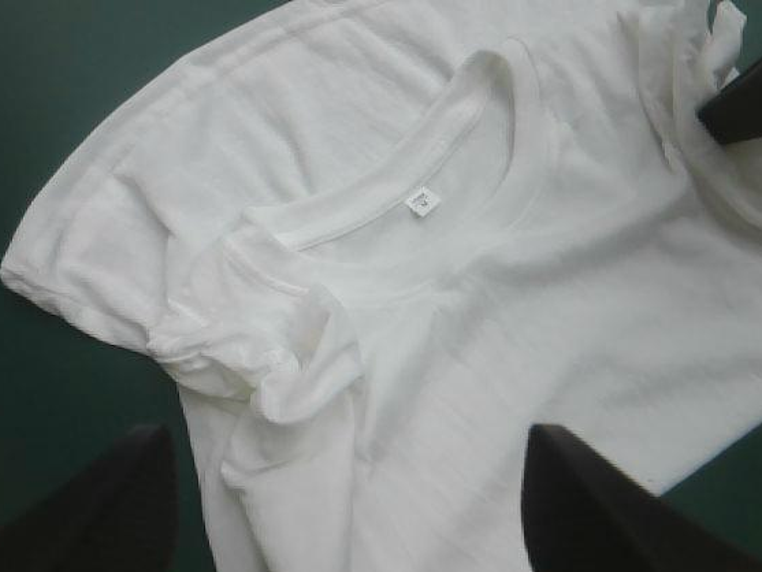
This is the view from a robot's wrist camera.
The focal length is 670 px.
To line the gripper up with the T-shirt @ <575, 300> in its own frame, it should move 123 millimeters to the right and 60 millimeters down.
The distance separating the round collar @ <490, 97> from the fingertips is 309 millimeters.
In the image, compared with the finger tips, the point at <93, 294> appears higher.
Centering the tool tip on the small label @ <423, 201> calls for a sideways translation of 41 millimeters to the right.
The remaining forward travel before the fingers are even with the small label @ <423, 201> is 260 millimeters.
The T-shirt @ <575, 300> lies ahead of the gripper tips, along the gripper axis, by 239 millimeters.
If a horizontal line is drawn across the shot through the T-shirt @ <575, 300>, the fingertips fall below it.
